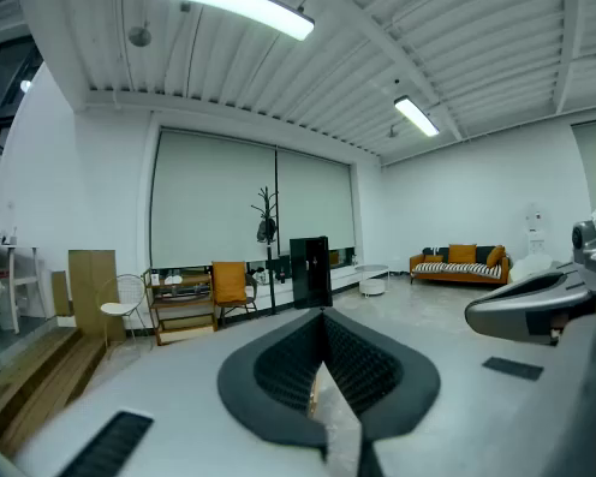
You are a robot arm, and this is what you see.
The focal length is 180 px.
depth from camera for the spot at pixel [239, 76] 5.3 ft.
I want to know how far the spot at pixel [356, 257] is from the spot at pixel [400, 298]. 4.3 ft.
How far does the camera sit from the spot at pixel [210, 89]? 5.8 ft.
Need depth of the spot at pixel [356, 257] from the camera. 12.0 ft.
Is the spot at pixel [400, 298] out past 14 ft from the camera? No.
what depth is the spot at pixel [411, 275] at 9.9 ft.
